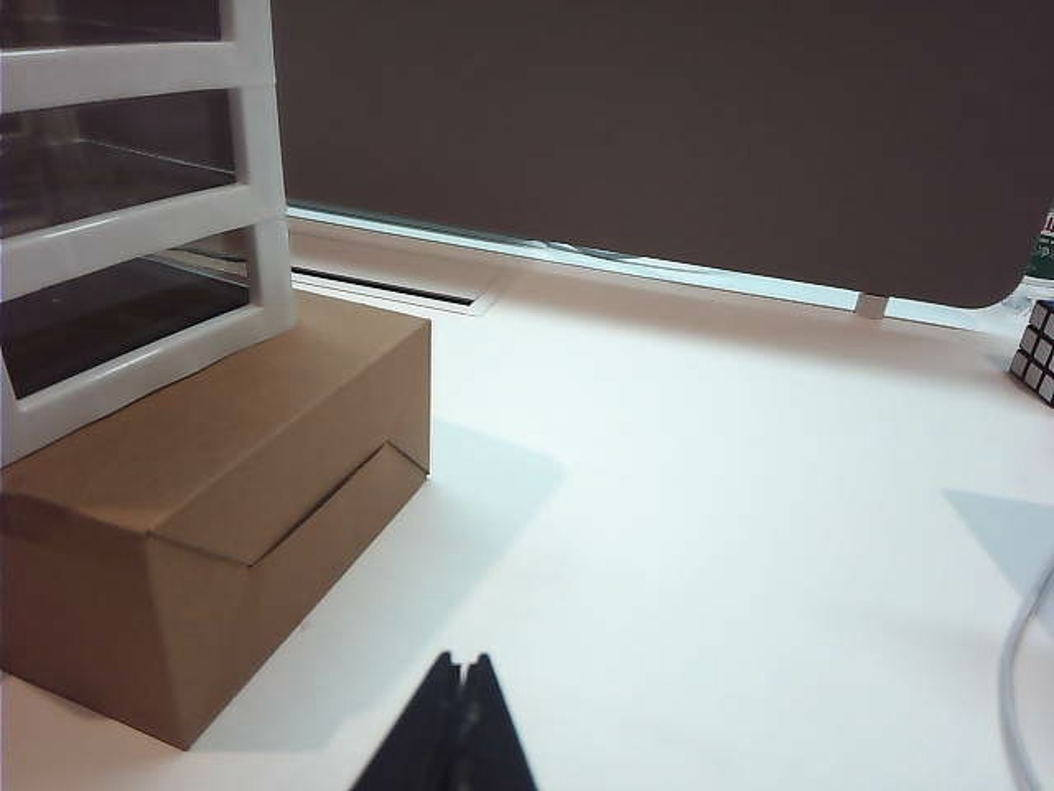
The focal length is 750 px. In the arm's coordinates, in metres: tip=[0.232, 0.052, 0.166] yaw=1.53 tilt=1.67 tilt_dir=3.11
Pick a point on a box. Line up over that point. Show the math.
Box: at (200, 513)
Where the gripper would land: below the picture
Gap right in the picture: about -0.089 m
Gap up in the picture: about 0.117 m
Picture right, in the arm's axes = (cos(yaw), sin(yaw)) = (cos(1.53), sin(1.53)) = (0.041, 0.999)
Picture up, in the arm's axes = (-sin(yaw), cos(yaw)) = (-0.999, 0.041)
Move = gap right * picture right + gap up * picture up = -0.089 * (0.041, 0.999) + 0.117 * (-0.999, 0.041) = (-0.121, -0.084) m
Goal = tip + move = (0.232, 0.052) + (-0.121, -0.084) = (0.111, -0.032) m
Distance to move = sqrt((-0.121)^2 + (-0.084)^2) = 0.147 m
Lined up already (within 0.02 m)? 0.147 >= 0.02, so no
